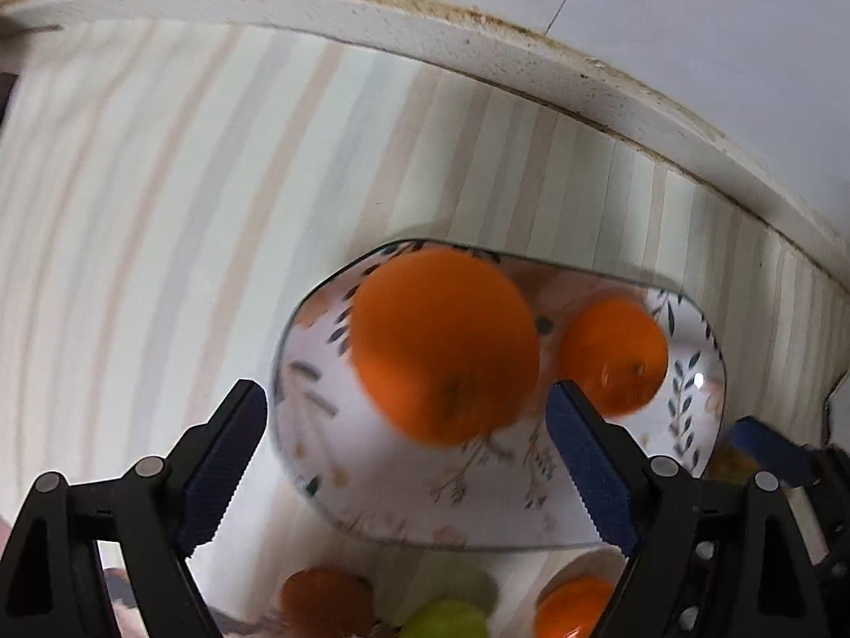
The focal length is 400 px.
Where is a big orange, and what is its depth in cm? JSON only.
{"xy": [442, 335], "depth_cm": 13.5}
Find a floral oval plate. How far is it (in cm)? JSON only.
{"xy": [500, 491], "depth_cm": 19.6}
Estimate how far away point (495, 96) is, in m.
0.232
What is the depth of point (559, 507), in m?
0.193
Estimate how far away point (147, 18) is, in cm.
22.3
